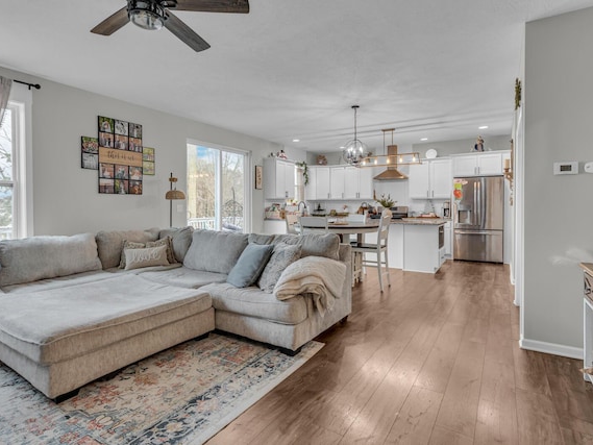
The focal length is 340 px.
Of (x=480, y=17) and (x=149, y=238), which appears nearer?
(x=480, y=17)

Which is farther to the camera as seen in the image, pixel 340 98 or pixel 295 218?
pixel 295 218

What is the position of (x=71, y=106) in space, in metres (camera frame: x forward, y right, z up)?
(3.96, -2.66, 1.36)

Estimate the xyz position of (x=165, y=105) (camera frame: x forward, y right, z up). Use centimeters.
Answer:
(474, -185, 164)

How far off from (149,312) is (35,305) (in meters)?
0.78

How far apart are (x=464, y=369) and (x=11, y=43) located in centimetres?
449

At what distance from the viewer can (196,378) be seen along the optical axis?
2266 millimetres

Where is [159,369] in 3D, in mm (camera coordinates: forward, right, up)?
(2400, -973, -1047)

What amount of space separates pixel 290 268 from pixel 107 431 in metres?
1.54

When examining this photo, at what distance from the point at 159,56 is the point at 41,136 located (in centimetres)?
172

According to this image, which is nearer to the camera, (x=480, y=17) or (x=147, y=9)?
(x=147, y=9)

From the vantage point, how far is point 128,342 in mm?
2320

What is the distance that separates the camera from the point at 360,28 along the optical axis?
2.70m

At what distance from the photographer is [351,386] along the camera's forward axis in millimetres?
2180

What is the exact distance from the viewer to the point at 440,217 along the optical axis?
7.18 meters

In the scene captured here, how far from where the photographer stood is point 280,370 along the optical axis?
7.83 feet

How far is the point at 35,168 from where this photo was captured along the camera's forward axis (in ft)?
12.1

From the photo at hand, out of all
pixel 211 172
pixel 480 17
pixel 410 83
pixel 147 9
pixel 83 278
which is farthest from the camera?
pixel 211 172

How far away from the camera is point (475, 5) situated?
2.40m

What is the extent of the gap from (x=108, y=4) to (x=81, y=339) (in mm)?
2253

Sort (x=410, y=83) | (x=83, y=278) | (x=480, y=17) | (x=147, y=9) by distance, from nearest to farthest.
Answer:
(x=147, y=9), (x=480, y=17), (x=83, y=278), (x=410, y=83)

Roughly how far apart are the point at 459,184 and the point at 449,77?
3.76 m

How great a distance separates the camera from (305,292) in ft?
8.89
